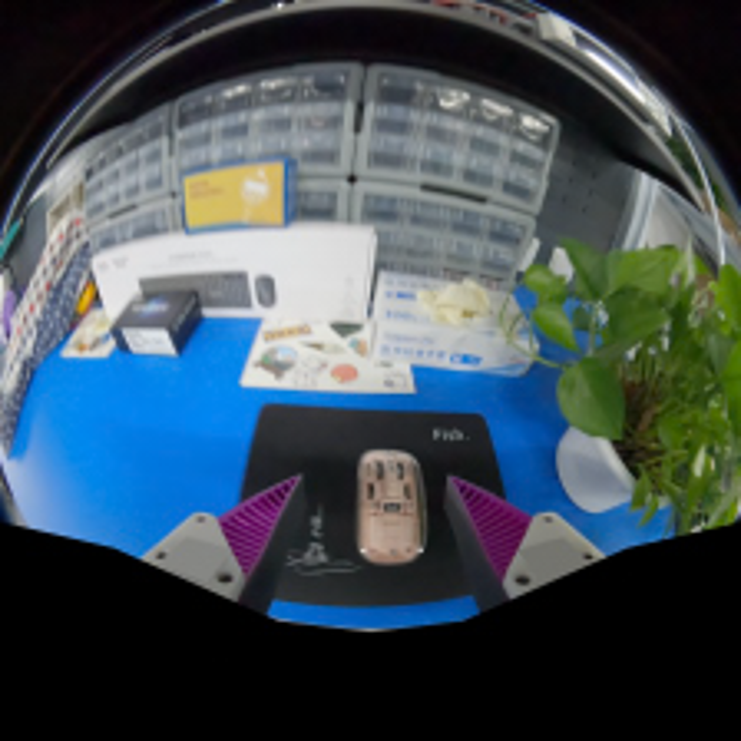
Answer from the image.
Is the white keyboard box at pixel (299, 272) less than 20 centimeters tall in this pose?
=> yes
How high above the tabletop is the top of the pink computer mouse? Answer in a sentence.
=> Measured up from the tabletop, the highest point of the pink computer mouse is at 2.3 centimeters.
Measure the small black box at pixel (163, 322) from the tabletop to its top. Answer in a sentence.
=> The small black box at pixel (163, 322) rises 5.5 centimeters from the tabletop.
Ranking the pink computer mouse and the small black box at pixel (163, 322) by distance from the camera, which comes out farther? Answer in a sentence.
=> Comparing how far the pink computer mouse and the small black box at pixel (163, 322) are from the camera, the farther is the small black box.
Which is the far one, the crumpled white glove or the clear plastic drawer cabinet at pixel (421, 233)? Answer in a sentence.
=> Ranking the crumpled white glove and the clear plastic drawer cabinet at pixel (421, 233) by depth, the farther comes out as the clear plastic drawer cabinet.
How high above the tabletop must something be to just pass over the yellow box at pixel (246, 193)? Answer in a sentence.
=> Measured up from the tabletop, the highest point of the yellow box at pixel (246, 193) is at 22.7 centimeters.
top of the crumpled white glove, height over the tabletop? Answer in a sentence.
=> Measured up from the tabletop, the highest point of the crumpled white glove is at 10.2 centimeters.
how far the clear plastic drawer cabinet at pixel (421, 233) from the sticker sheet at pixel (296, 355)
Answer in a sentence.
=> distance from the clear plastic drawer cabinet at pixel (421, 233) to the sticker sheet at pixel (296, 355) is roughly 25.2 centimeters
